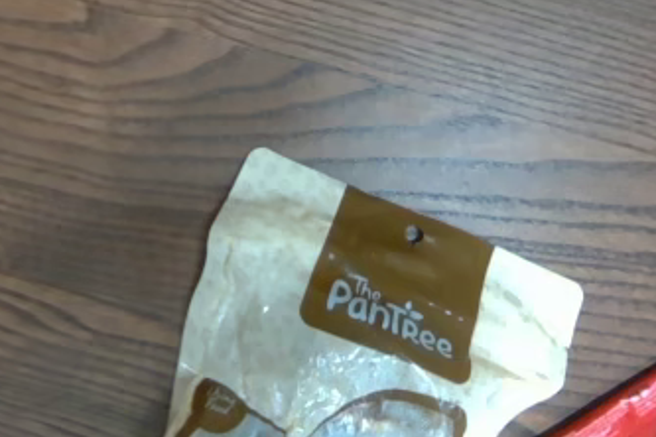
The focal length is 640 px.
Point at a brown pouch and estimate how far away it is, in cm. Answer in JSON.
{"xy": [361, 353], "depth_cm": 24.4}
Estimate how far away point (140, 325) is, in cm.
27.4
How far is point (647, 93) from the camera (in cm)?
28.9
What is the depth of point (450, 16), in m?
0.289
